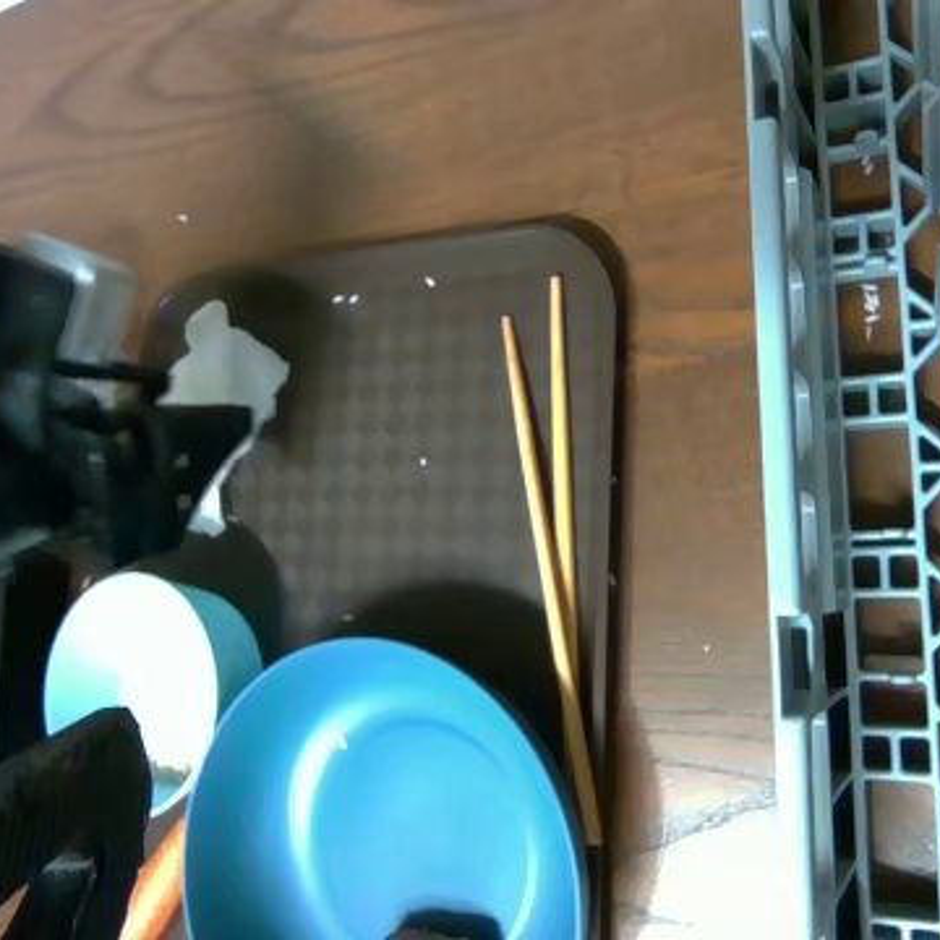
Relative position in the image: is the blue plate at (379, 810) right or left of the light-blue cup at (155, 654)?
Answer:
right
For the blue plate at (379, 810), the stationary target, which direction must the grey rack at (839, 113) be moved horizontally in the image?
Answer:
left
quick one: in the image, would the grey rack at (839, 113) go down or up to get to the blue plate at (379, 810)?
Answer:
down
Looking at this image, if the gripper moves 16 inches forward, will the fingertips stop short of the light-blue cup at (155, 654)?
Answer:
nope
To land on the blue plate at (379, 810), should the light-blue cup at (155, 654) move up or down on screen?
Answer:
down
